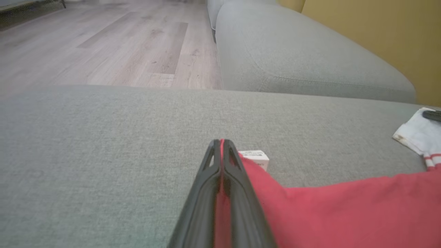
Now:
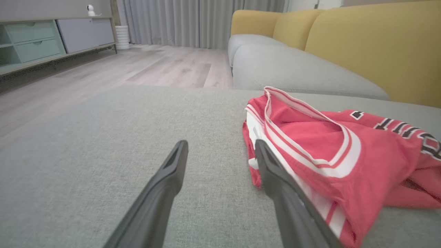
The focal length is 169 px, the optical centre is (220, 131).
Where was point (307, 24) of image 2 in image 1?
out of view
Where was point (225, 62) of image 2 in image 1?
[204, 21]
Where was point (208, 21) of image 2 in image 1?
out of view
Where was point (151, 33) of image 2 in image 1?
out of view
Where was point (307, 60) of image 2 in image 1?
[315, 31]
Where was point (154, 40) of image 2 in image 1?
out of view
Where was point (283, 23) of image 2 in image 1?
out of view
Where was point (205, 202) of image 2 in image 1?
out of view
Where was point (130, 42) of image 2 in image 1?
out of view
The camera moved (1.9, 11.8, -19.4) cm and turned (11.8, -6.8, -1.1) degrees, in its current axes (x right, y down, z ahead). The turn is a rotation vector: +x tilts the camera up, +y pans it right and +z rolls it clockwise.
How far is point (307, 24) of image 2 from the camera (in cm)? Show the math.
In image 1: out of view, so can't triangulate
Depth by eye ≈ 145.2 cm
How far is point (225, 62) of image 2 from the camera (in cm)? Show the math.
In image 1: (204, 21)
Lens distortion: small
With the camera's turn undone = (204, 21) rotated by (-11.8, 6.8, 1.1) degrees = (226, 65)
Disparity in y = 65 − 62 = 3 px, too small to triangulate
Depth by eye ≈ 236.5 cm
